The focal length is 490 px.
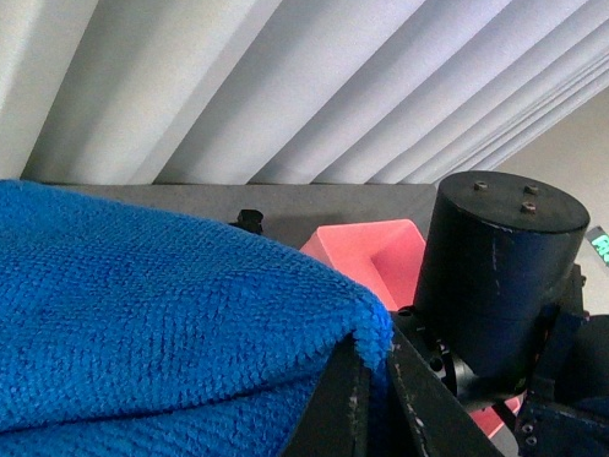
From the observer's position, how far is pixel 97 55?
1.520 ft

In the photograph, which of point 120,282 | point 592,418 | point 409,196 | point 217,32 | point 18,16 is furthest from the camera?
point 409,196

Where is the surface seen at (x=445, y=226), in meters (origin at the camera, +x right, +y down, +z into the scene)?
(0.053, -0.001, 0.184)

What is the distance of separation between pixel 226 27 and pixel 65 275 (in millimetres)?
371

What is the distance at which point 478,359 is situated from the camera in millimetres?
194

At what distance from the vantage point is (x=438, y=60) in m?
0.679

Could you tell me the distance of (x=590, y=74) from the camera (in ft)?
3.350

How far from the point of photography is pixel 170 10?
0.431 metres

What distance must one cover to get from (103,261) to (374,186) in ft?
3.080

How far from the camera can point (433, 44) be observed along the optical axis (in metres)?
0.650

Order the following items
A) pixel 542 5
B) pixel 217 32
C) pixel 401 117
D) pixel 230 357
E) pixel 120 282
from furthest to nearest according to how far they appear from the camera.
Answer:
pixel 401 117, pixel 542 5, pixel 217 32, pixel 120 282, pixel 230 357

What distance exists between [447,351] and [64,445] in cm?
14.5

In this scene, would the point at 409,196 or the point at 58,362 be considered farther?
the point at 409,196

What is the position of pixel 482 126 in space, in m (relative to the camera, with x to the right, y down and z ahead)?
(0.384, -0.220, 1.047)

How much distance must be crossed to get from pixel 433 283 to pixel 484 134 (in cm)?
98.1

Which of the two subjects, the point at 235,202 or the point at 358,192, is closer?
the point at 235,202

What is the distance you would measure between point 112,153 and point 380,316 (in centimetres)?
52.8

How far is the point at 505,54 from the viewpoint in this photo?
2.504 ft

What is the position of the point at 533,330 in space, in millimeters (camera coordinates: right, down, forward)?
(90, 40, 187)

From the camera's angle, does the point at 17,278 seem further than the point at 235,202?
No

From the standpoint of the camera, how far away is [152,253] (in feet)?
0.419

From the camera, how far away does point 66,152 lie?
0.551 metres

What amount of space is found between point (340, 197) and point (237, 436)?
0.840m
